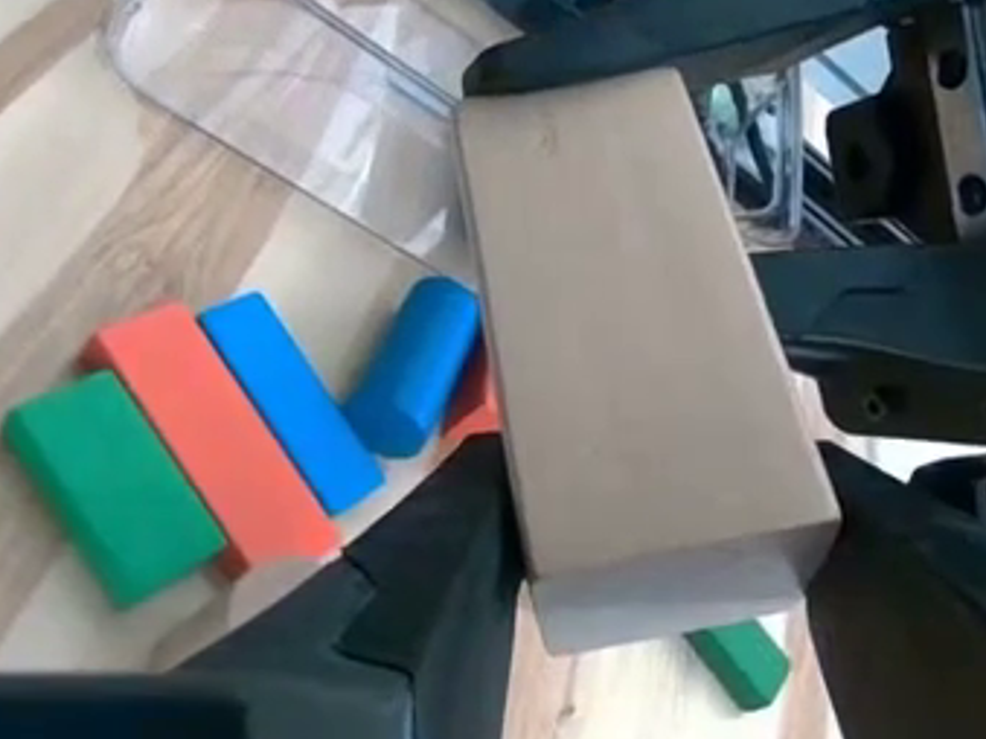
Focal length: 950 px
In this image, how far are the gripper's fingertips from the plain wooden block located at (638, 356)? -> About 1.8 cm
